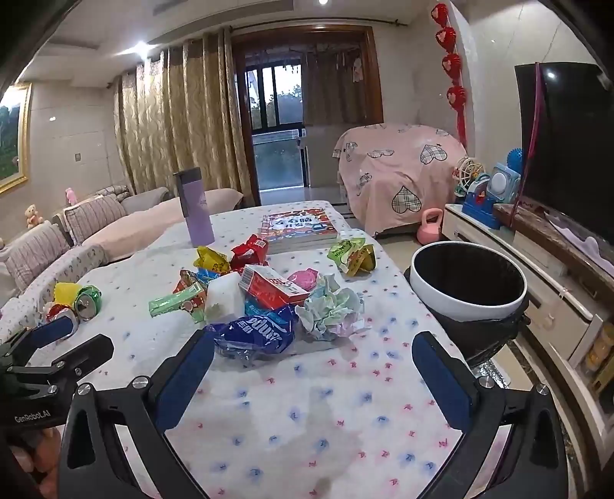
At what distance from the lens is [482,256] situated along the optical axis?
358 mm

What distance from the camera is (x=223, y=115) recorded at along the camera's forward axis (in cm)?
186.1

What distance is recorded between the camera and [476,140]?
3.781 feet

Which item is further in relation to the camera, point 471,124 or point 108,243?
point 108,243

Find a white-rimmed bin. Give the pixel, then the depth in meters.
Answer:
(466, 288), 0.390 meters

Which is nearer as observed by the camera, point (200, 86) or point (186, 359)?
point (186, 359)

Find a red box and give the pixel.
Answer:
(274, 288)

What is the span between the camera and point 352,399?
191mm

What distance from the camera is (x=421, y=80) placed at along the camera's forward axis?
5.522 feet

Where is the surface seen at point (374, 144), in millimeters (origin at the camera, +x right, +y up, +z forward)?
(522, 993, 1743)

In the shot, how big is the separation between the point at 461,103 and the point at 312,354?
1833mm

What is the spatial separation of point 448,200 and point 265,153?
3.062 m

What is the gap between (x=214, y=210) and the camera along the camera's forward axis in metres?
1.697

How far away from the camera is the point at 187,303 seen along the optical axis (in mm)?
284

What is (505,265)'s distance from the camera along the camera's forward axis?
0.314 metres

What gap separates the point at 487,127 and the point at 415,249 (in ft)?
3.475

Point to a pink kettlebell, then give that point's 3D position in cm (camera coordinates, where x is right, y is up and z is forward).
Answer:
(431,227), at (81.7, 24.9, 145.9)

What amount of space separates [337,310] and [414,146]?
1.693 meters

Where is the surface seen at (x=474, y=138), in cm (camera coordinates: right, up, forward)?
(111.0, 85.6, 116.5)

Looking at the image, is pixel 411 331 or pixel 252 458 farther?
pixel 411 331

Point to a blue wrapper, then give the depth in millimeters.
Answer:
(255, 332), 226 millimeters
